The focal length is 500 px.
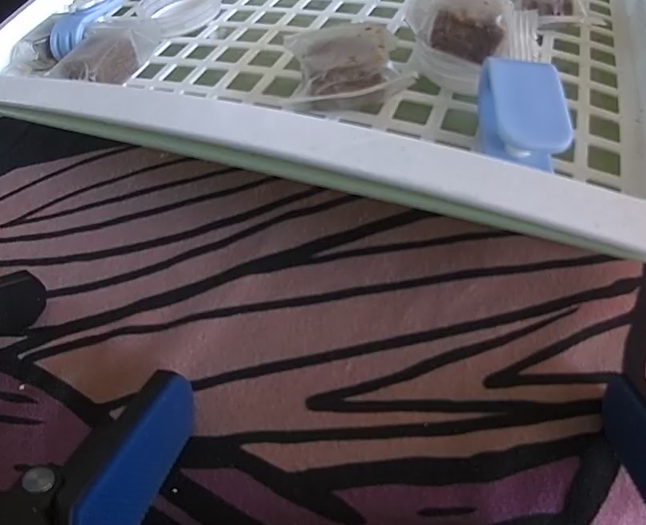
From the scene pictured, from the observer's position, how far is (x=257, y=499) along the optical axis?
104 mm

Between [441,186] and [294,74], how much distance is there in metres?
0.09

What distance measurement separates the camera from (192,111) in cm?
12.1

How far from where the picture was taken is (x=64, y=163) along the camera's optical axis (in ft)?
0.58

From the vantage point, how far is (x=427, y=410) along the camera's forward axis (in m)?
0.11

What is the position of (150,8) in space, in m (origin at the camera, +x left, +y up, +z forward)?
(0.089, 0.121, 0.209)

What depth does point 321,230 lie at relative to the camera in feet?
0.47

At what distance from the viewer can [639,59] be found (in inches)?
6.04

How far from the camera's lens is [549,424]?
10.3 cm

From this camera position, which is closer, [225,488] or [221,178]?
[225,488]

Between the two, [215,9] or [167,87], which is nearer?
[167,87]

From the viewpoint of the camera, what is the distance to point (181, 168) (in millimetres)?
165

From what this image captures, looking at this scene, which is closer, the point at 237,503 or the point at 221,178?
the point at 237,503

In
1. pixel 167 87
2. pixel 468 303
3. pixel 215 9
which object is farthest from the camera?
pixel 215 9

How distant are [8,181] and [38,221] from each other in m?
0.04

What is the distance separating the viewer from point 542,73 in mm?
116

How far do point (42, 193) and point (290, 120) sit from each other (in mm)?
118

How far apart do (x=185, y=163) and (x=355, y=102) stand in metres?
0.06

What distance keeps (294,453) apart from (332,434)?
1.0cm

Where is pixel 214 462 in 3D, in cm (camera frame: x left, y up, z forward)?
(2.7, -4.8, 11.0)

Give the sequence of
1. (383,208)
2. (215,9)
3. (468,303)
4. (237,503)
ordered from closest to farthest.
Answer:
(237,503)
(468,303)
(383,208)
(215,9)

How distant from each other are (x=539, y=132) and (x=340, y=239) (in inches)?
2.47

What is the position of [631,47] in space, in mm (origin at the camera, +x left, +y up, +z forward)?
(-127, 90, 161)
